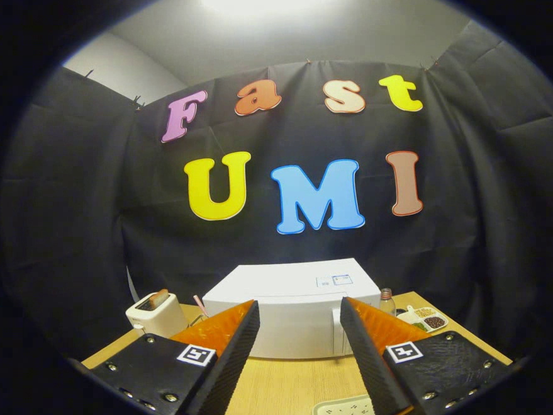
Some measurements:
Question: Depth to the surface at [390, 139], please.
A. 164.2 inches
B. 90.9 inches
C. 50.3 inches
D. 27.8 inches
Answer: D

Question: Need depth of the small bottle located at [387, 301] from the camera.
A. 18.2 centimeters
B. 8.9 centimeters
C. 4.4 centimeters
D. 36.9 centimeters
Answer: D

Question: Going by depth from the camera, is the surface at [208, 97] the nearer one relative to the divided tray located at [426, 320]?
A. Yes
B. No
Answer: B

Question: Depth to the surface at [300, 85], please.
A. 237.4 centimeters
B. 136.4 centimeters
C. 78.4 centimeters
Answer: C

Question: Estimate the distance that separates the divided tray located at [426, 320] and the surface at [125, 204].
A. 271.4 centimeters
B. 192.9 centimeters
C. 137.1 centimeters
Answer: C

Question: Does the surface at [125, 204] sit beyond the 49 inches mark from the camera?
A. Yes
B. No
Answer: B

